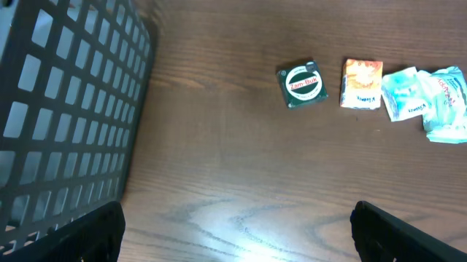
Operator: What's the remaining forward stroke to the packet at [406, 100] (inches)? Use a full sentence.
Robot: To be level with the packet at [406, 100], the gripper must still advance 10.4 in.
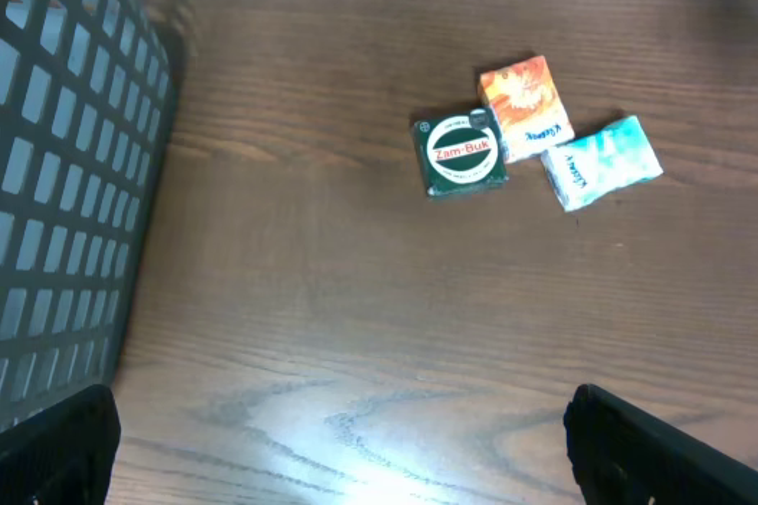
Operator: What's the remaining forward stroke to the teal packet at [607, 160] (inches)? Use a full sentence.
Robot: To be level with the teal packet at [607, 160], the gripper must still advance 10.9 in.
